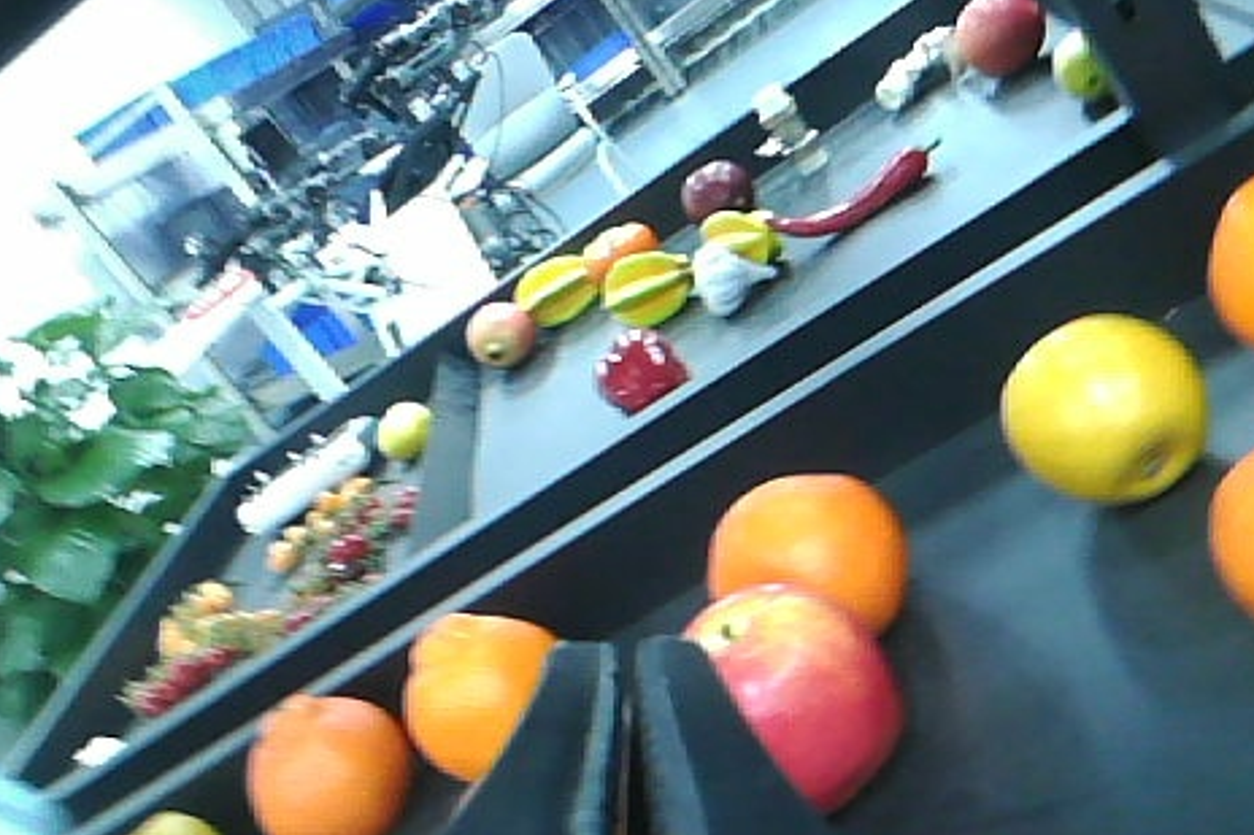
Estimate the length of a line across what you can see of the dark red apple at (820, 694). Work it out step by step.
Actual size ≈ 8.9 cm
Endpoints: (746, 591), (876, 771)
Size in the image = √((876 − 746)² + (771 − 591)²) = 222 px
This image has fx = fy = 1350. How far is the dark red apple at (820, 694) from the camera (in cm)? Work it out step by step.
Depth = focal length × actual size / size in the image = 1350 × 8.9 / 222 = 54.1 cm
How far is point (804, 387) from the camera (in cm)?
77.4
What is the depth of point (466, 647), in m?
0.74
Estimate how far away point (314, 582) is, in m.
1.25
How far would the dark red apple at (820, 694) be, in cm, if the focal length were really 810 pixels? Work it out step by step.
Depth = focal length × actual size / size in the image = 810 × 8.9 / 222 = 32.5 cm
